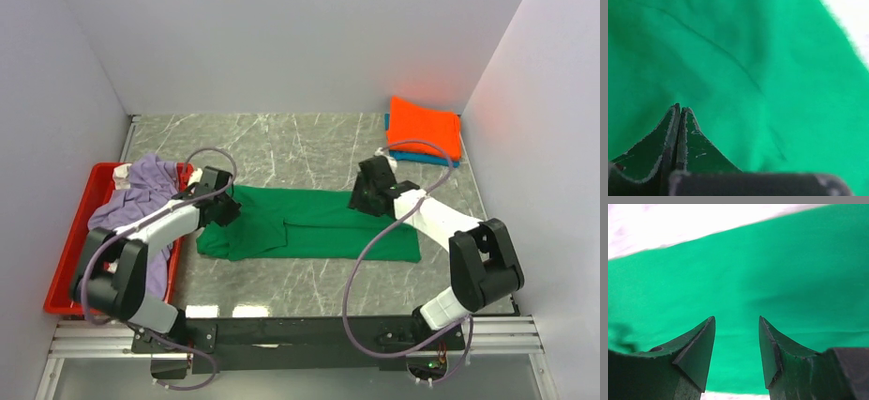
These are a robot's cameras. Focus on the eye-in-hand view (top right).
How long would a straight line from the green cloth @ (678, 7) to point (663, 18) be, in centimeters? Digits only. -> 1.2
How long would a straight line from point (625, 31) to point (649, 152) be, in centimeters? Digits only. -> 8.3
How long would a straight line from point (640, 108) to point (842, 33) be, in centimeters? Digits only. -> 17.5
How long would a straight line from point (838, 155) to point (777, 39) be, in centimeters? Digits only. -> 18.6
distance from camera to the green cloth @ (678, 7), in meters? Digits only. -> 0.160
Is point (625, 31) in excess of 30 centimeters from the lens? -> no
